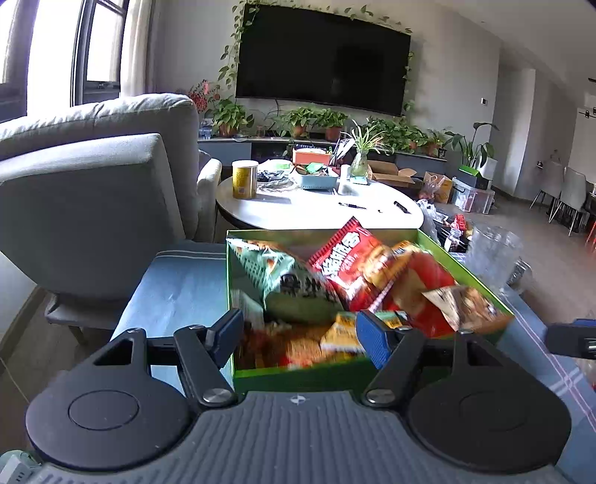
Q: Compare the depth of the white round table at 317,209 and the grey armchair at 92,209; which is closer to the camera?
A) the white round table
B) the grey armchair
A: B
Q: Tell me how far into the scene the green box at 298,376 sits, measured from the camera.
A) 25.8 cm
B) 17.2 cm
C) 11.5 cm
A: B
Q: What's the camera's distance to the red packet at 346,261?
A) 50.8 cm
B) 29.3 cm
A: B
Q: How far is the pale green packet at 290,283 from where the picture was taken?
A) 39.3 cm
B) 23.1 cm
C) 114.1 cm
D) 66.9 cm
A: B
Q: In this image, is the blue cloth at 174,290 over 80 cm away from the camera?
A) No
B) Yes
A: A
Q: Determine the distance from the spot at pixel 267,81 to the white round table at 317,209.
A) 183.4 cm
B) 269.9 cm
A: A
